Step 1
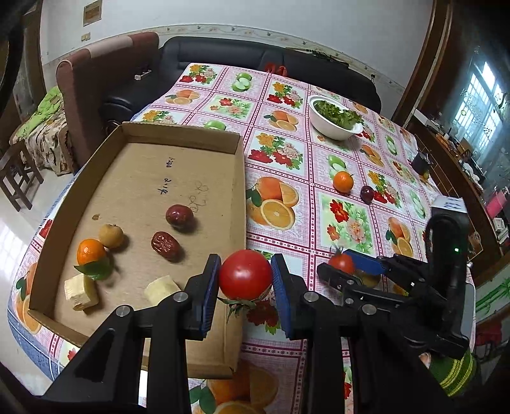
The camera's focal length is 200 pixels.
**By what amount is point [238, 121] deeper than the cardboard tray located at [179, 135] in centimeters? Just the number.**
9.6

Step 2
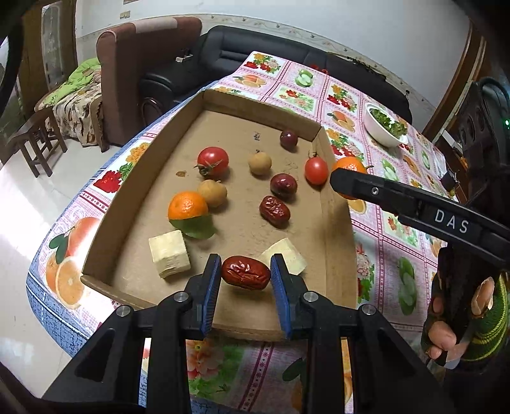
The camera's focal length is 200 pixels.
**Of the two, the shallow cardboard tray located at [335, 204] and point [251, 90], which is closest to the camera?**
shallow cardboard tray located at [335, 204]

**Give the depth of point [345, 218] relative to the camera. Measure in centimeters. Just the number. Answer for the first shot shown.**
27.0

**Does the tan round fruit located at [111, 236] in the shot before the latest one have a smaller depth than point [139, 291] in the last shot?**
no

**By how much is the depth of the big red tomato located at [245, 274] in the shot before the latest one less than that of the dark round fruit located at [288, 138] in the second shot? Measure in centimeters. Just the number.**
15.8

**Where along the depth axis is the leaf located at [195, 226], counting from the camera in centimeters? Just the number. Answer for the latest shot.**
14.7

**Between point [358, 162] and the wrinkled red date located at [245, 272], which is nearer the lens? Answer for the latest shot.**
wrinkled red date located at [245, 272]

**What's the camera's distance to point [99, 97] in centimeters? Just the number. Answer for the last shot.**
92.9

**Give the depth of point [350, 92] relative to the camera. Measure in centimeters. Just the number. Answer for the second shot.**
45.4

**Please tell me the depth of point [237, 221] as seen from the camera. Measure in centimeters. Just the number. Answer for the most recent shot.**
18.4

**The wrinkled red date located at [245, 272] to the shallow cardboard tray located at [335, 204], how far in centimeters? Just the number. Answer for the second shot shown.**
14.2

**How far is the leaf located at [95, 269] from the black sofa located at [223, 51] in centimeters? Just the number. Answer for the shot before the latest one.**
154.6

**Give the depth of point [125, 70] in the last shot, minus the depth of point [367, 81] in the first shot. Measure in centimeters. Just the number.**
-32.1

